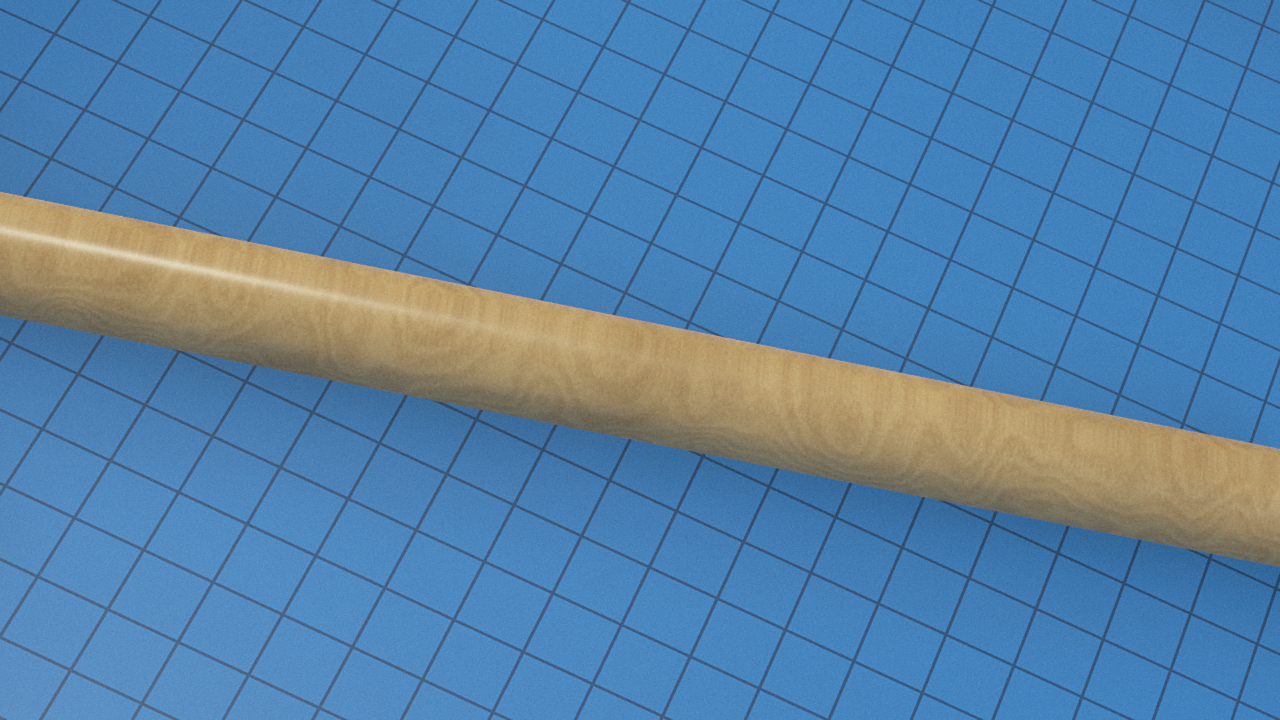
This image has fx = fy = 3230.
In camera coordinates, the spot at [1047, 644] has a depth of 67.0 cm.
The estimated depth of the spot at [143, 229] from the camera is 65.4 cm.
